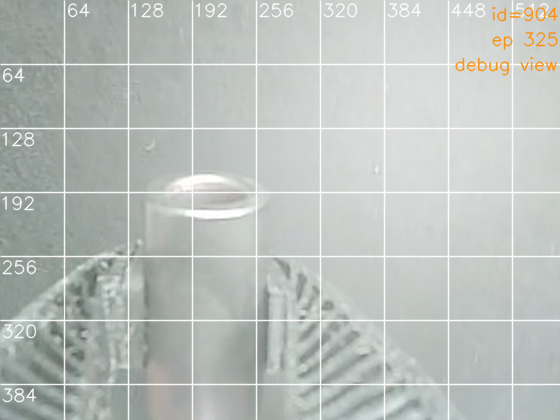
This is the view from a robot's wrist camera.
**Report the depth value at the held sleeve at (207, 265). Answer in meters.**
0.119

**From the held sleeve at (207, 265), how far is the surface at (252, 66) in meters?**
0.132

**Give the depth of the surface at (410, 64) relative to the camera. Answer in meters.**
0.240

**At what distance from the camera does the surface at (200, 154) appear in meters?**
0.243

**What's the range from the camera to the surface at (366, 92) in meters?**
0.241

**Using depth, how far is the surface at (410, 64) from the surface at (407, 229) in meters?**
0.051

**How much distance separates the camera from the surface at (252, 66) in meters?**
0.240

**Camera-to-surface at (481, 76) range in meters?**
0.241

